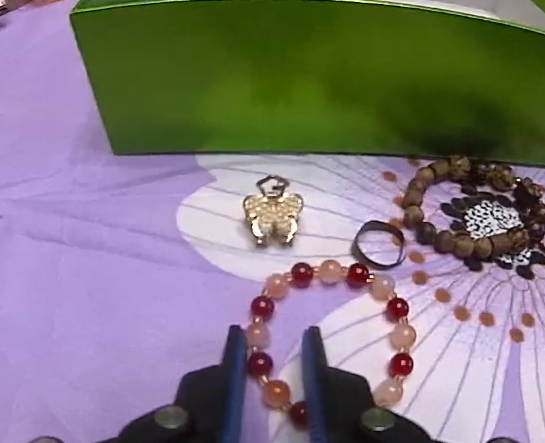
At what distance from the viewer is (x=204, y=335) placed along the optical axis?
130mm

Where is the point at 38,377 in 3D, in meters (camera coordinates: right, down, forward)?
(-0.079, 0.052, 0.117)

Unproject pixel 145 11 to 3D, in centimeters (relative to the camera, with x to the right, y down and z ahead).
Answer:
(-4.3, -7.1, 12.5)

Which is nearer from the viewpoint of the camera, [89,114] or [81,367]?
[81,367]

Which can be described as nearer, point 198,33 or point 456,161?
point 198,33

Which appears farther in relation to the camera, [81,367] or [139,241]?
[139,241]

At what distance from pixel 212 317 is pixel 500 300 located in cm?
10.5

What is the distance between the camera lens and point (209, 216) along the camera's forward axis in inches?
6.28

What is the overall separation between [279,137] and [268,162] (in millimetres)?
12

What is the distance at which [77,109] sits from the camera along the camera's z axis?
0.202m

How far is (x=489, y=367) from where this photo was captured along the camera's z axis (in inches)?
4.84

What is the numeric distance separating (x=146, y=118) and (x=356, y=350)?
0.120m

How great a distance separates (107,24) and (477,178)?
0.541 ft

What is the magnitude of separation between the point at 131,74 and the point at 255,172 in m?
0.065

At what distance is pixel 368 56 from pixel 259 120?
0.168 ft

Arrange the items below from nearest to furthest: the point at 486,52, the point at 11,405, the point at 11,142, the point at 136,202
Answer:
the point at 11,405
the point at 486,52
the point at 136,202
the point at 11,142

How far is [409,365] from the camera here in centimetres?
12.3

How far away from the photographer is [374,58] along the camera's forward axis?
0.463 feet

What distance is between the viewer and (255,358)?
12.5cm

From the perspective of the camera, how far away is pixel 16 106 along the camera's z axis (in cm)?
20.8

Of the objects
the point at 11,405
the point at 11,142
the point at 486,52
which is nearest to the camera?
the point at 11,405

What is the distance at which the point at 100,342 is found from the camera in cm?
12.7

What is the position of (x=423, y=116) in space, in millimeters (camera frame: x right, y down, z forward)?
(62, -44, 162)
